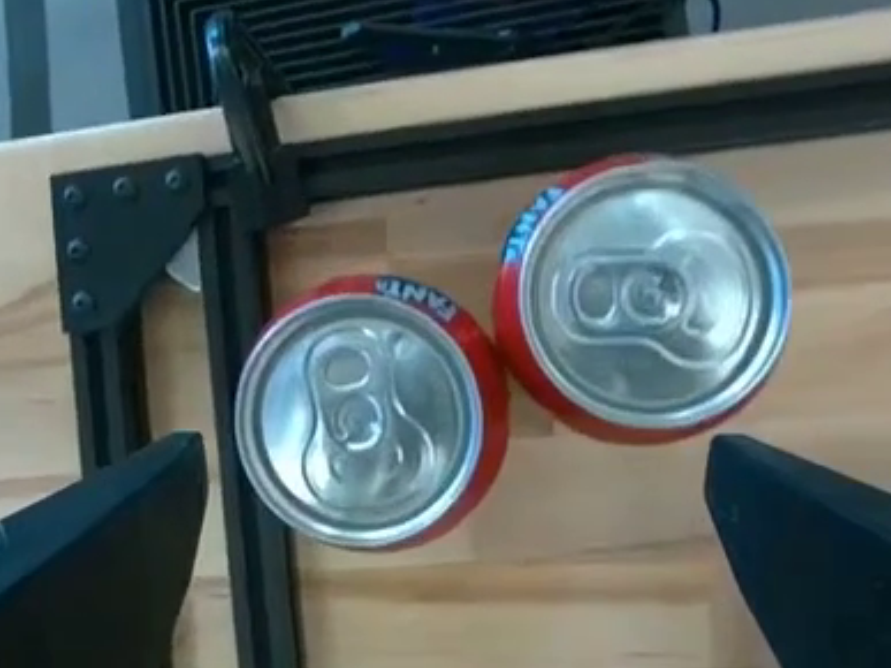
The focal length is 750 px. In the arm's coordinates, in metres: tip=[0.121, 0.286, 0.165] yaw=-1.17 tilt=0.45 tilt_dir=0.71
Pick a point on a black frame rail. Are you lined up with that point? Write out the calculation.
Black frame rail: pixel (127, 208)
Where the gripper would land: (476, 443)
Gap right in the image ≈ -0.130 m
Gap up in the image ≈ 0.079 m
Image right, in the arm's axes = (cos(yaw), sin(yaw)) = (cos(-1.17), sin(-1.17)) = (0.390, -0.921)
Image up, in the arm's axes = (-sin(yaw), cos(yaw)) = (0.921, 0.390)
Move = gap right × image right + gap up × image up = -0.130 × (0.390, -0.921) + 0.079 × (0.921, 0.390) = (0.022, 0.151) m
Goal = tip + move = (0.121, 0.286) + (0.022, 0.151) = (0.143, 0.437) m
Distance to move = √(0.022² + 0.151²) = 0.153 m
Lined up (within 0.02 m)? 0.153 ≥ 0.02, so no
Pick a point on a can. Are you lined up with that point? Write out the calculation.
Can: pixel (374, 388)
Where the gripper would land: (476, 443)
Gap right in the image ≈ -0.021 m
Gap up in the image ≈ 0.012 m
Image right, in the arm's axes = (cos(yaw), sin(yaw)) = (cos(-1.17), sin(-1.17)) = (0.390, -0.921)
Image up, in the arm's axes = (-sin(yaw), cos(yaw)) = (0.921, 0.390)
Move = gap right × image right + gap up × image up = -0.021 × (0.390, -0.921) + 0.012 × (0.921, 0.390) = (0.003, 0.024) m
Goal = tip + move = (0.121, 0.286) + (0.003, 0.024) = (0.124, 0.310) m
Distance to move = √(0.003² + 0.024²) = 0.024 m
Lined up (within 0.02 m)? 0.024 ≥ 0.02, so no
